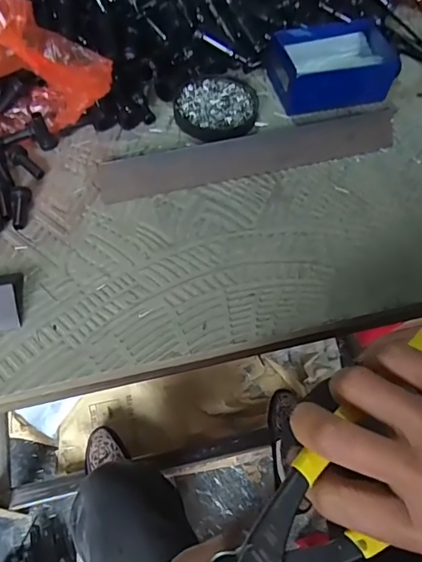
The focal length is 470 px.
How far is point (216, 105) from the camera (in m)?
0.479
